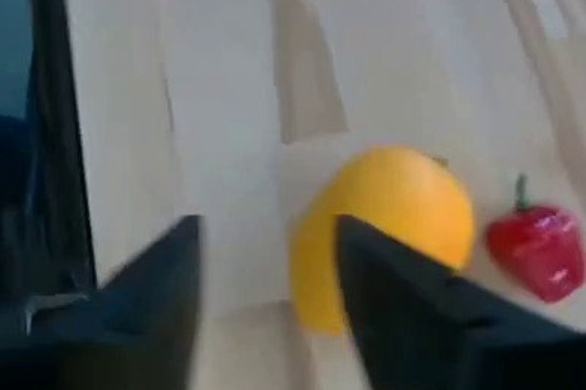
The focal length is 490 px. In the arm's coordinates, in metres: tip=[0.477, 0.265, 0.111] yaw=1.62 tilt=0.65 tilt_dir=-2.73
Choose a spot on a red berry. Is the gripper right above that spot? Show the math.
Red berry: pixel (536, 250)
Where the gripper would land: (309, 249)
Error right in the picture ~ 0.081 m
Error up in the picture ~ 0.000 m
Picture right, in the arm's axes = (cos(yaw), sin(yaw)) = (cos(1.62), sin(1.62)) = (-0.049, 0.999)
Picture up, in the arm's axes = (-sin(yaw), cos(yaw)) = (-0.999, -0.049)
Move = error right * picture right + error up * picture up = 0.081 * (-0.049, 0.999) + 0.000 * (-0.999, -0.049) = (-0.004, 0.081) m
Goal = tip + move = (0.477, 0.265) + (-0.004, 0.081) = (0.473, 0.346) m
Length of the move = sqrt((-0.004)**2 + 0.081**2) = 0.081 m
Lined up (within 0.02 m)? 0.081 >= 0.02, so no
